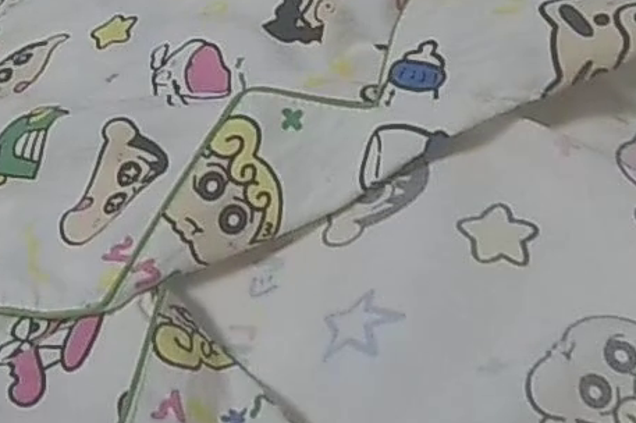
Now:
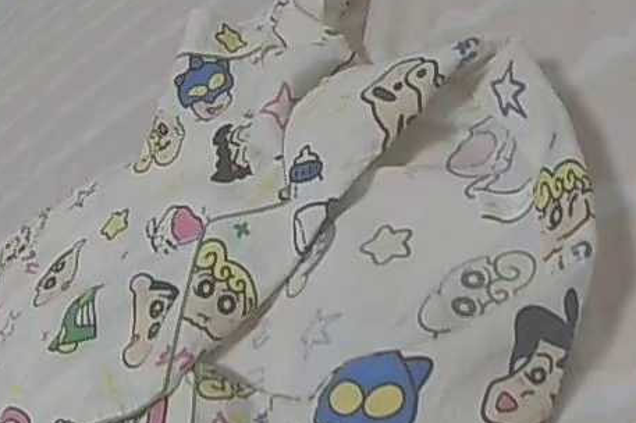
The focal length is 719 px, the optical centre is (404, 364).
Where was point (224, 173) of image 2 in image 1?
[285, 25]
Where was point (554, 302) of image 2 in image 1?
out of view
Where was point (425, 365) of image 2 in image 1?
out of view
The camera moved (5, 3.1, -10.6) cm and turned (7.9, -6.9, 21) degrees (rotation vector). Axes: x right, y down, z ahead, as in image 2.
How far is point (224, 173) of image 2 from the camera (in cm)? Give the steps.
Match in image 1: (285, 25)
Lens distortion: too large to triangulate
Estimated depth ≈ 40.9 cm
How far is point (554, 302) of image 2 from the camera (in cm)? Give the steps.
Match in image 1: out of view, so can't triangulate
Estimated depth ≈ 23.1 cm
